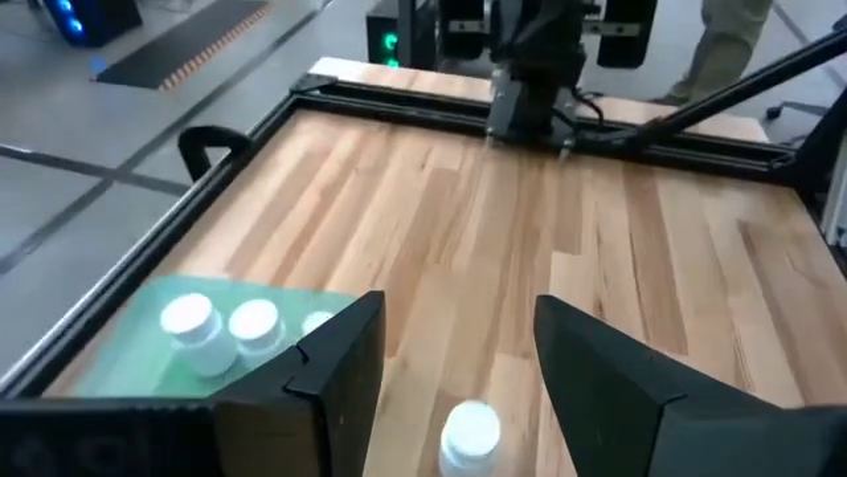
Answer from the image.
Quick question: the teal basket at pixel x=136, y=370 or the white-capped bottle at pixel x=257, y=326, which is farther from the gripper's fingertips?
the teal basket
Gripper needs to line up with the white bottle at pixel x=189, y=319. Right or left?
left
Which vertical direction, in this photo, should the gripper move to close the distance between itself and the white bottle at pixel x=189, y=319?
down
